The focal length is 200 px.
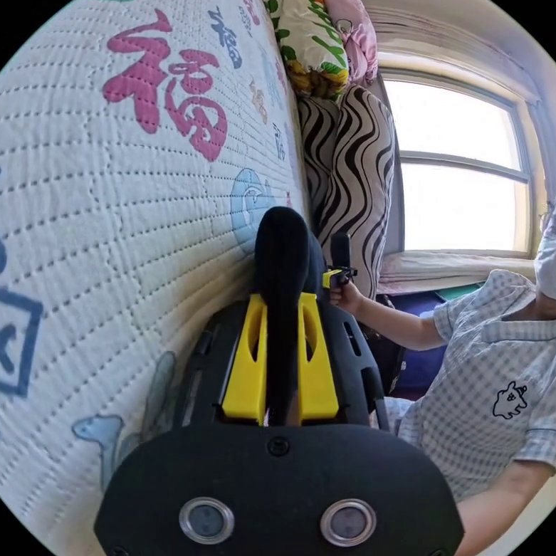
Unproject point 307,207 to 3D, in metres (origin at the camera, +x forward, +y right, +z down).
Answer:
(0.771, 0.115, -0.283)

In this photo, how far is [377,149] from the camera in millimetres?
685

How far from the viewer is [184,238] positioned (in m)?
0.11

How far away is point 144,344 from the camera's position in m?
0.08

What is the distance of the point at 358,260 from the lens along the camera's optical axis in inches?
29.26

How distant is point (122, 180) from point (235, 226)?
109 millimetres

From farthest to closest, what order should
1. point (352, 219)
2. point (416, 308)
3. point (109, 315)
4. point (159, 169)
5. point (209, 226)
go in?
point (416, 308) > point (352, 219) > point (209, 226) > point (159, 169) > point (109, 315)

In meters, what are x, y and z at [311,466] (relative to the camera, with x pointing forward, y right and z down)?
(0.037, 0.008, 0.049)

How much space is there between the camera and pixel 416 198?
125.1 cm

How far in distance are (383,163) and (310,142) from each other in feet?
1.18

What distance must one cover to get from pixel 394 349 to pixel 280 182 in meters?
0.79

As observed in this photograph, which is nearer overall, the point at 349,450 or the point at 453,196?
the point at 349,450

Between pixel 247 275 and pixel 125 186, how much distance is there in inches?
5.37

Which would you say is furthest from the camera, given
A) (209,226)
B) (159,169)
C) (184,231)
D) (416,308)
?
(416,308)

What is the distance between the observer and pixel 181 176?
0.11 m

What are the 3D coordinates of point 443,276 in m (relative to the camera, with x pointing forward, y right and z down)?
(1.061, 1.109, -0.026)

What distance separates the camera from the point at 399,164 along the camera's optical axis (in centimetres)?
111.9

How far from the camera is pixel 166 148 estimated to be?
0.299 ft

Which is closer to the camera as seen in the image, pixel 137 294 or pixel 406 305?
pixel 137 294

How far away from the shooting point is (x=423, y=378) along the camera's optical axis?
75.9cm

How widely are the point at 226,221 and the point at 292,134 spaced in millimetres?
562

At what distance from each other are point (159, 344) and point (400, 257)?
4.663 feet

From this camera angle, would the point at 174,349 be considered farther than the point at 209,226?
No
